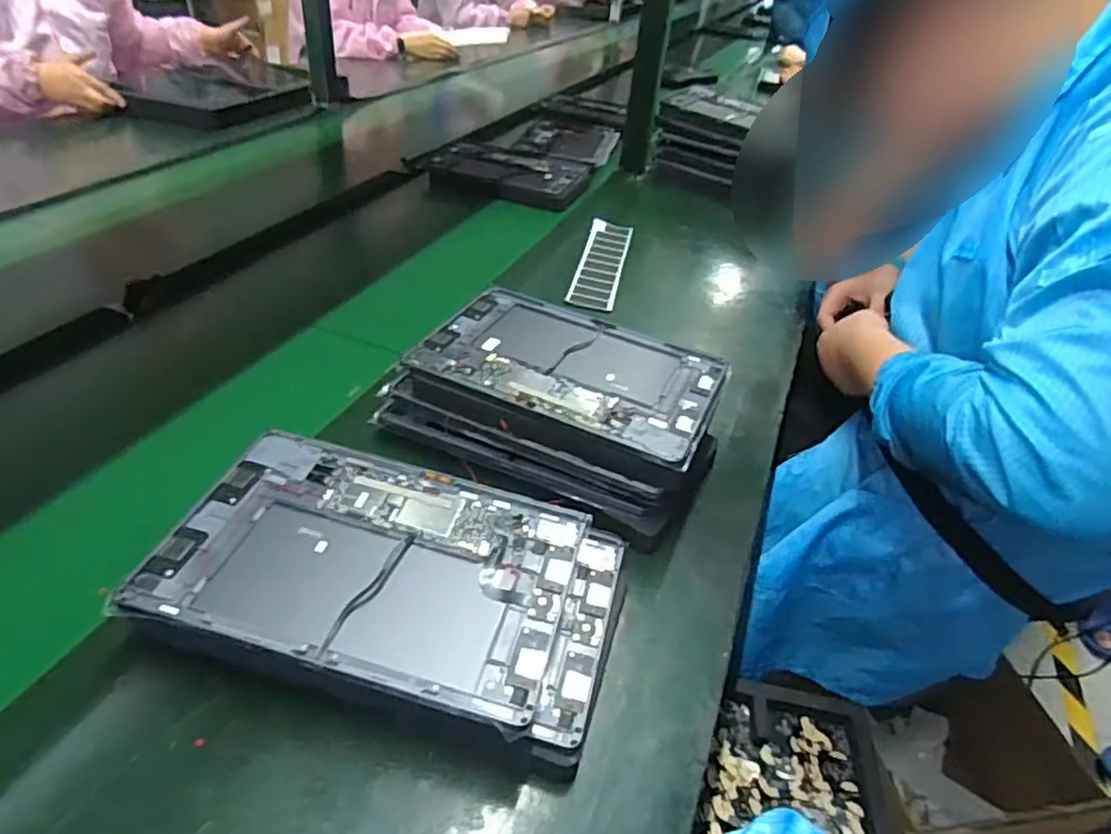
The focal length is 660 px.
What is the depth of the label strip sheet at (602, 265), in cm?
94.9
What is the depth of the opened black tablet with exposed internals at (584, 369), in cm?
60.7
